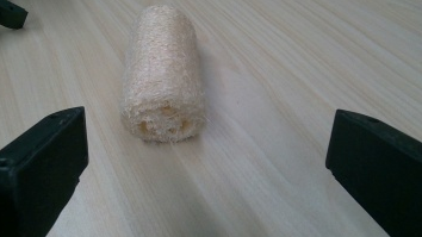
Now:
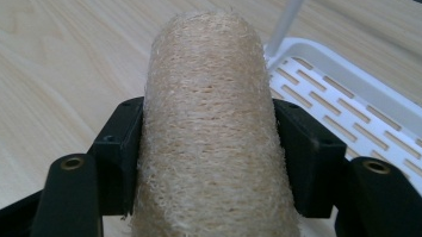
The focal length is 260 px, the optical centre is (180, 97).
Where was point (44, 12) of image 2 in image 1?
[218, 43]
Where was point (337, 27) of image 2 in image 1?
out of view
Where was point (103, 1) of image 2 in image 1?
[274, 39]
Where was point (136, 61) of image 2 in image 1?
[319, 107]
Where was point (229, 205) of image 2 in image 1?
moved
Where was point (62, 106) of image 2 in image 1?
[247, 142]
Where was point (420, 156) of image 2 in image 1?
out of view
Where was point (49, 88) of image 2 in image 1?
[231, 120]
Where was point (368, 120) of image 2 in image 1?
out of view
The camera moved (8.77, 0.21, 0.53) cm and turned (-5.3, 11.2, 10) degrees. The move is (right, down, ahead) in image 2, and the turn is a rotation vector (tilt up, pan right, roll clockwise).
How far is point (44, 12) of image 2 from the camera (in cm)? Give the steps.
Same point in image 1: (218, 43)
Lens distortion: small
With the camera's turn undone = (218, 43) rotated by (5.3, -11.2, -10) degrees = (155, 16)
Disparity in x = 155 - 44 = 111 px
Pixels from centre = 155 - 180 = -25 px
Depth = (focal length * move right - pixels from centre * move ahead) / disparity = (260 * 8.77 - (-25) * 0.53) / 111 = (2280.2 - (-13.25)) / 111 = 2293.45 / 111 = 20.7 cm
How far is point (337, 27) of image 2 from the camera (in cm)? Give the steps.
Same point in image 1: out of view, so can't triangulate
Depth ≈ 20.2 cm
